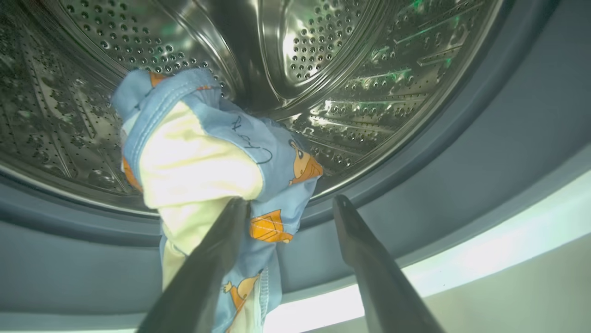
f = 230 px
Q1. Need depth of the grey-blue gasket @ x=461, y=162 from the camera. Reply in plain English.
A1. The grey-blue gasket @ x=461, y=162 has a depth from the camera of 131 mm.

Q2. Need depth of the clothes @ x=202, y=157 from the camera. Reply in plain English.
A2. From where the picture was taken, the clothes @ x=202, y=157 is about 117 mm away.

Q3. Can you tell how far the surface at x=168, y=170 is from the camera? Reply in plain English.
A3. The surface at x=168, y=170 appears at a camera distance of 115 mm.

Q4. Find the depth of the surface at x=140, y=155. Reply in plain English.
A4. The estimated depth of the surface at x=140, y=155 from the camera is 115 mm.

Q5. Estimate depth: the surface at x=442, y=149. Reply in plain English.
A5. The distance from the camera to the surface at x=442, y=149 is 142 mm.

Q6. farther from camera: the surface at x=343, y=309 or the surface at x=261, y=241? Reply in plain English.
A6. Between the surface at x=343, y=309 and the surface at x=261, y=241, the object deeper in the scene is the surface at x=343, y=309.

